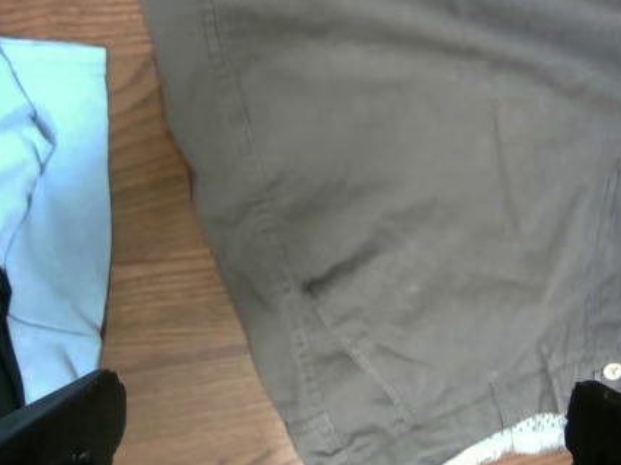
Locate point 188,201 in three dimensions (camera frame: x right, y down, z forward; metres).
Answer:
(-0.077, -0.020, 0.307)

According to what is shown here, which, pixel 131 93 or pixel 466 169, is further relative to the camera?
pixel 466 169

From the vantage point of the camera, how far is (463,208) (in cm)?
31.9

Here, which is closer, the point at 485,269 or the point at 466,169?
the point at 466,169

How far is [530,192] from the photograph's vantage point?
31.9cm

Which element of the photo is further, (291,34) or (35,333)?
(35,333)

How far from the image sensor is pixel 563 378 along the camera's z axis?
361 millimetres

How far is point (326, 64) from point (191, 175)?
0.11 meters

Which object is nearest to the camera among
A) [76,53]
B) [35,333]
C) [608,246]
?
[76,53]

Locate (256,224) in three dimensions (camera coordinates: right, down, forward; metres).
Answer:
(-0.034, -0.005, 0.314)

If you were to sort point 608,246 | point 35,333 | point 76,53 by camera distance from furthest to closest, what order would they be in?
point 608,246, point 35,333, point 76,53

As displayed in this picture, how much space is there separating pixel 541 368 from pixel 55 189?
365 millimetres

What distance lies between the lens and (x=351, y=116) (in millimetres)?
298

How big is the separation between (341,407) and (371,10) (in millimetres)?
276

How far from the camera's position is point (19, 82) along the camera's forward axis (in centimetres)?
28.0

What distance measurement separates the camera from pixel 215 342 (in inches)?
13.15

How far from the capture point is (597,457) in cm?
8.1

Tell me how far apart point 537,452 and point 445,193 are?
239 millimetres

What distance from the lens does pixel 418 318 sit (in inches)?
13.34

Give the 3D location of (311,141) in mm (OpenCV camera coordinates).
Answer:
(2, -58, 301)

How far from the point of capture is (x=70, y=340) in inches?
12.38

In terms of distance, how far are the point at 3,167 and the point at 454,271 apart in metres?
0.29

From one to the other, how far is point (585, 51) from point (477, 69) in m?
0.07
